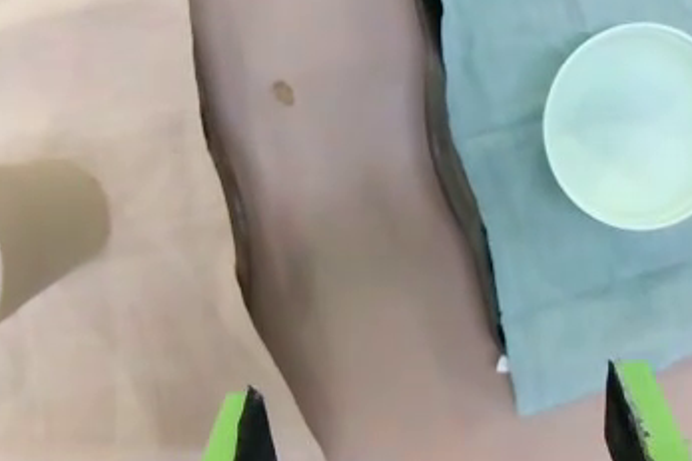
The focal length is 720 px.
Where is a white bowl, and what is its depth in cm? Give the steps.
Location: (643, 106)
Edges: (641, 24), (641, 230)
Size in the image = 230 - 24 = 206 px
True size ≈ 11.5 cm
Depth = focal length · true size / size in the image = 720 · 11.5 / 206 = 40.2 cm
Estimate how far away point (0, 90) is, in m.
0.394
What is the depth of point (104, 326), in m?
0.406
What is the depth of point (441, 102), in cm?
41.3
